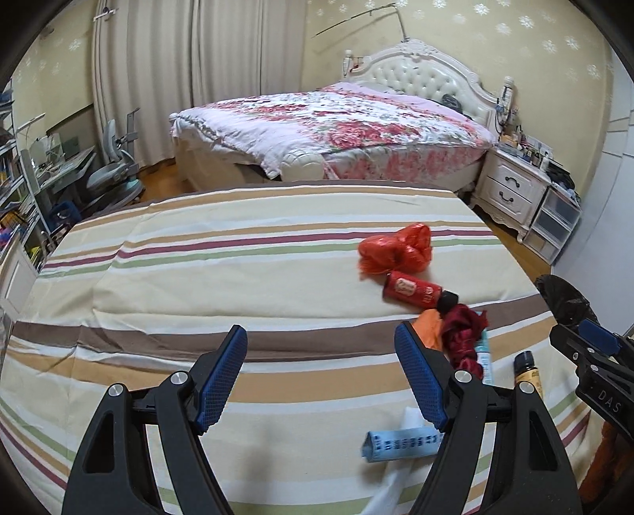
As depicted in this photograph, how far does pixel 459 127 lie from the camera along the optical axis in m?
1.106

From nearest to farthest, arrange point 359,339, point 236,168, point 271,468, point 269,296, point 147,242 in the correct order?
point 271,468 < point 359,339 < point 269,296 < point 147,242 < point 236,168

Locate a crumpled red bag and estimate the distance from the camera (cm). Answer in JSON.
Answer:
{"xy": [396, 248], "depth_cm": 22.4}

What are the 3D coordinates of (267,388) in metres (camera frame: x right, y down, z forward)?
(-0.038, 0.087, 0.155)

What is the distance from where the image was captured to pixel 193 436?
4.9cm

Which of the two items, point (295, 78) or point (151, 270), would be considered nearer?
point (151, 270)

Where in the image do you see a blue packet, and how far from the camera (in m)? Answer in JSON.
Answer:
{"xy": [400, 446], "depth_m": 0.101}

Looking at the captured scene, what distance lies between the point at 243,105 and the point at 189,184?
3.200ft

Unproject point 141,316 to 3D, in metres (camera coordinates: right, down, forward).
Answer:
(-0.172, 0.049, 0.185)

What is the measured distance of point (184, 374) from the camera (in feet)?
0.230

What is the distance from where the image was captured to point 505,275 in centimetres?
24.3

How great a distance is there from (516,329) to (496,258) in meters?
0.113

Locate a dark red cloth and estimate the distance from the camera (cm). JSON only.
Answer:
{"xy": [464, 337], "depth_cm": 16.5}

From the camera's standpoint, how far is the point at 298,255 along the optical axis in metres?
0.254

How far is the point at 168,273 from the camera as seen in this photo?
8.92 inches

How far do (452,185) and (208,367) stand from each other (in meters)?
1.491

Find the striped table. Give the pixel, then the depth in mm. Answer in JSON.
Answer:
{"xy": [198, 277], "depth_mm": 225}

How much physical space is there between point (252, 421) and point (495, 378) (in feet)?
0.652

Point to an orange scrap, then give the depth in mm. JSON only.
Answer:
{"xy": [428, 321], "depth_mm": 184}

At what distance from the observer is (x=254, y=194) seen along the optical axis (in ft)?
1.133

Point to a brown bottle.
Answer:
(527, 367)

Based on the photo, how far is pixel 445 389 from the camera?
2.66 inches

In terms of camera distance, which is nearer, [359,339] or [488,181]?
[359,339]
